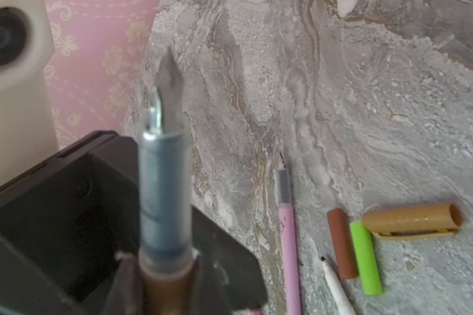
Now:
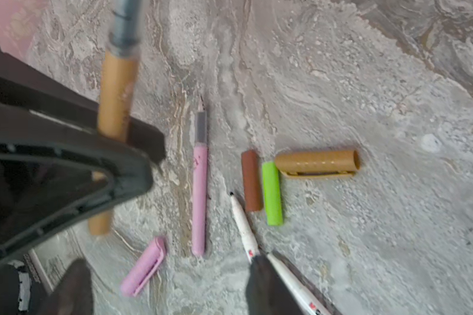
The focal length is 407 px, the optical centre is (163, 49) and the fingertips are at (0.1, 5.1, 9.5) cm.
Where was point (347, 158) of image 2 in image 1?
[443, 214]
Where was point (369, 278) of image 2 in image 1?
out of view
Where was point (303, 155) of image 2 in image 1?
[394, 211]
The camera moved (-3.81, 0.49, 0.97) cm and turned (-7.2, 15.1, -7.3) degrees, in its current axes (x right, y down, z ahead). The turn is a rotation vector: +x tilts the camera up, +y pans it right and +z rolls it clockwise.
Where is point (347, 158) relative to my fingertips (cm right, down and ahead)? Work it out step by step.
In image 1: (443, 214)
Lens distortion: small
Without the rotation = (443, 214) rotated by (7.2, -15.1, 7.3) degrees = (283, 164)
Disparity in x = 283 - 347 = -64 px
Pixels from centre = 283 - 163 = 120 px
Depth = (focal length * move right - pixels from centre * move ahead) / disparity = (407 * (-3.81) - 120 * 0.97) / (-64) = (-1550.67 - 116.4) / (-64) = -1667.07 / (-64) = 26.0 cm
Right of the camera ~ 11.8 cm
Down from the camera ~ 6.5 cm
From the fingertips = (right, down, depth) - fingertips = (11.8, 6.5, 26.0) - (0.1, 5.1, 9.5) = (11.7, 1.4, 16.5) cm
Between the fingers? no
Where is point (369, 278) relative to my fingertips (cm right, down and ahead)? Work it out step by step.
In image 1: out of view, so can't triangulate
Depth by eye ~ 25.1 cm
Right of the camera ~ 12.7 cm
Down from the camera ~ 13.2 cm
From the fingertips = (right, down, depth) - fingertips = (12.7, 13.2, 25.1) - (0.1, 5.1, 9.5) = (12.6, 8.1, 15.6) cm
Between the fingers? no
